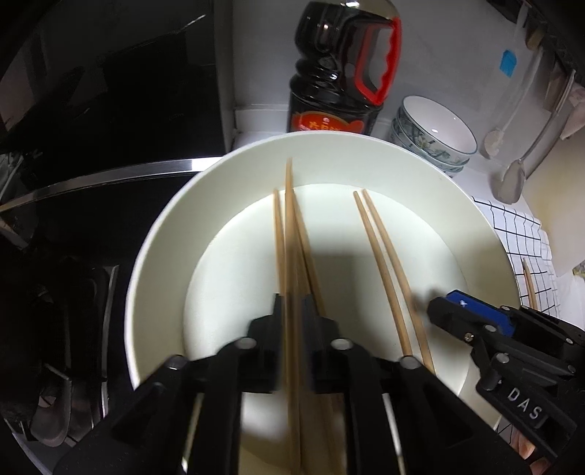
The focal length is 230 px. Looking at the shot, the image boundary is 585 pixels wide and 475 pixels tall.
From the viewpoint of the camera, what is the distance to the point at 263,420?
11.6 cm

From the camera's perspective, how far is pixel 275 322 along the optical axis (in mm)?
94

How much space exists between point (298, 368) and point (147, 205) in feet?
0.751

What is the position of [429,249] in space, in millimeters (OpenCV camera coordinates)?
(137, 5, 194)

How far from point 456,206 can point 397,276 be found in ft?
0.306

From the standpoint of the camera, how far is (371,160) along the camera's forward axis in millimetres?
191

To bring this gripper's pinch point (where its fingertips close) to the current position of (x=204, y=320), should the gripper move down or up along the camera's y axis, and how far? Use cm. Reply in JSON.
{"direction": "down", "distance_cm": 2.0}

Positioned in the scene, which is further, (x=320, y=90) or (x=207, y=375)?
(x=320, y=90)

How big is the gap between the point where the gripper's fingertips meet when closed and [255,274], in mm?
47

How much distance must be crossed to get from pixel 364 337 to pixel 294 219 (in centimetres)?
11.1

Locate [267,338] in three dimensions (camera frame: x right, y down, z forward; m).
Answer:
(-0.010, 0.038, 0.084)

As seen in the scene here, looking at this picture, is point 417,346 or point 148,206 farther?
point 148,206

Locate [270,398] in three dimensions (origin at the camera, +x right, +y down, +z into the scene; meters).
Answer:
(-0.015, 0.104, 0.124)

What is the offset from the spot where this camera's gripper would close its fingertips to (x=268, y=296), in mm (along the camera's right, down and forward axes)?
(-18, 3, 29)

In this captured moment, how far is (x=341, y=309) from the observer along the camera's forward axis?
0.160m

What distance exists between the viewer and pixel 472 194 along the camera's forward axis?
0.264 m

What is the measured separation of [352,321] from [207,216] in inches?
5.23

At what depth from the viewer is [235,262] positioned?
169 millimetres

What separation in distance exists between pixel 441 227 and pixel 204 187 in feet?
0.732

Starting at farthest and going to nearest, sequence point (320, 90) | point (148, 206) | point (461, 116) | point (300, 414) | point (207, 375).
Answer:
point (461, 116) > point (148, 206) > point (320, 90) > point (300, 414) > point (207, 375)

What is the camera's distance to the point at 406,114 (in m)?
0.204

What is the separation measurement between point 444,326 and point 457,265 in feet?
0.394

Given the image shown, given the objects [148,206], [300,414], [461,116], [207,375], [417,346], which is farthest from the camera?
[461,116]

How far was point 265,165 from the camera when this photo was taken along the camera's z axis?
0.173m

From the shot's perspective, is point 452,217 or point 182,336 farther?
point 452,217

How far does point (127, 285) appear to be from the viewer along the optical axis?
0.566 ft

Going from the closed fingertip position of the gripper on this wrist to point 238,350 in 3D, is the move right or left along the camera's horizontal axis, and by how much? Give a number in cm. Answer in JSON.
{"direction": "left", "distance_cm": 2.0}
